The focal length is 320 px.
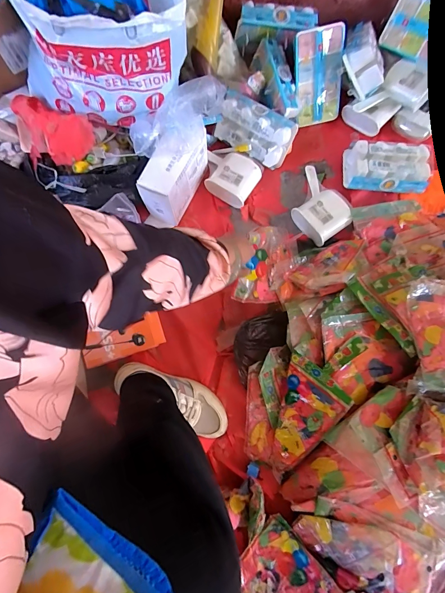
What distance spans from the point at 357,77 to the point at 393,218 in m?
0.322

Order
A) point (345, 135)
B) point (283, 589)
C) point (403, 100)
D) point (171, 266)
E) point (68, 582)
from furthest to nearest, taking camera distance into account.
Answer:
point (345, 135)
point (403, 100)
point (283, 589)
point (171, 266)
point (68, 582)

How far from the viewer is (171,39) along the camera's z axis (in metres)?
0.513

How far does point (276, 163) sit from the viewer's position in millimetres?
759

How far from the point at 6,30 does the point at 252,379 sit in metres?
0.791

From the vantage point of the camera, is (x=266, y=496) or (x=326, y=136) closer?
(x=266, y=496)

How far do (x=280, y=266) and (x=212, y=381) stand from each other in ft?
0.940

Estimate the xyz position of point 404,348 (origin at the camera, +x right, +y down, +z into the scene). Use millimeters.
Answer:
(348, 99, 604)

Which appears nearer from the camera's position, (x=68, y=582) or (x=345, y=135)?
(x=68, y=582)

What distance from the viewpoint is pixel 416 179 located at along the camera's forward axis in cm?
70.5

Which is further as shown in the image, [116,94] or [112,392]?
[112,392]

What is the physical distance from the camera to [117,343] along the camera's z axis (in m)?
0.663

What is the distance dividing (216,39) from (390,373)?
2.651 feet

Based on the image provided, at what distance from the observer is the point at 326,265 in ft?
2.230

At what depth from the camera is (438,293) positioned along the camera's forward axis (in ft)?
1.988

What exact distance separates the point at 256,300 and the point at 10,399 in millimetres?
493

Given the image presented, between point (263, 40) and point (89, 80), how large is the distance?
0.412 meters

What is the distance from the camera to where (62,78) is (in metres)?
0.535

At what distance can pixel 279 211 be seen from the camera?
0.762 meters

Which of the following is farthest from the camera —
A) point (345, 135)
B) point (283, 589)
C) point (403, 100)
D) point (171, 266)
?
point (345, 135)

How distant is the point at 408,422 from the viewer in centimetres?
58.0

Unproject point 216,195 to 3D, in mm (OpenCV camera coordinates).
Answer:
(-14, -240, 750)

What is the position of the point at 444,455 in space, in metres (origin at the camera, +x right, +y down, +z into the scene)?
(0.393, 0.281, 0.558)
